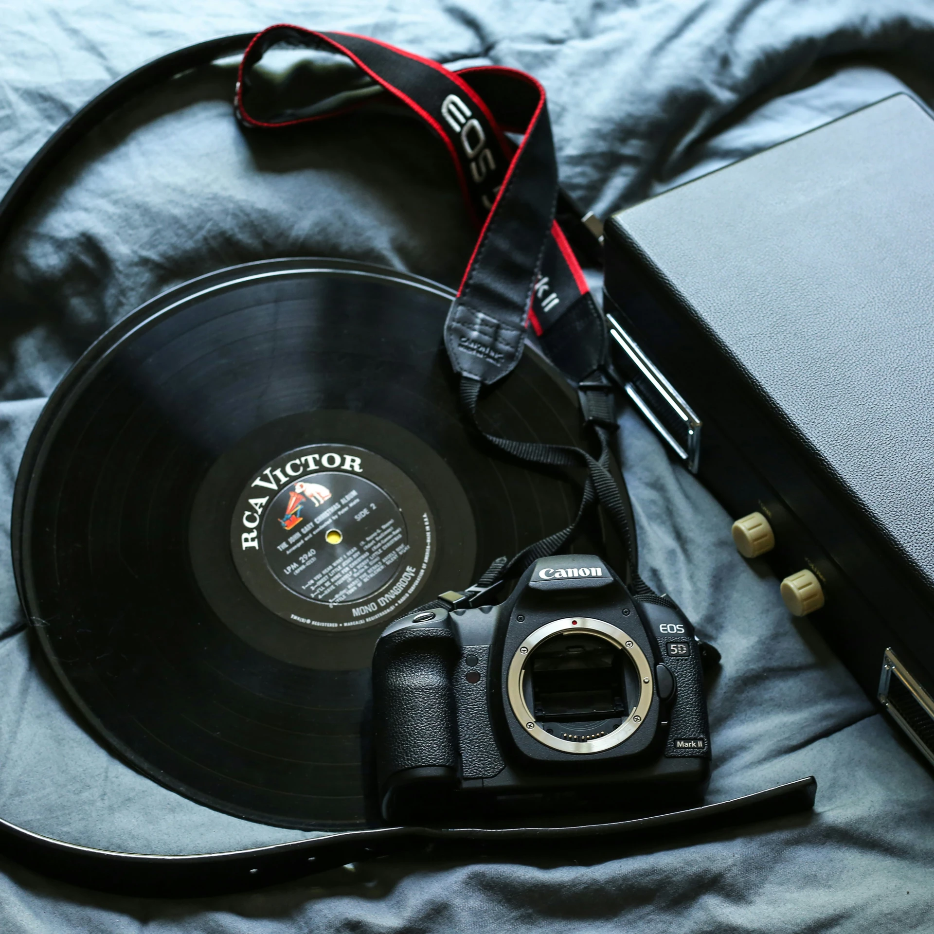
Camera-to-rca victor record label range? No need to be exact. Tell me briefly.
The camera is 81cm from the rca victor record label.
Determine whether the canon eos 5d mark ii camera is narrower than 9cm. Answer yes or no.
No.
Judging by the image, how wide do you think the camera hand grip at x=414, y=707 is? No need to be exact. Tell me briefly.
Something like 4cm.
How far should the jaws open to grab the rca victor record label? No need to be exact. Tell me briefly.
It measures about 10cm.
Of the red and black camera strap at x=502, y=254 and the camera hand grip at x=414, y=707, which has the smaller depth? Tell me briefly.
That would be the camera hand grip.
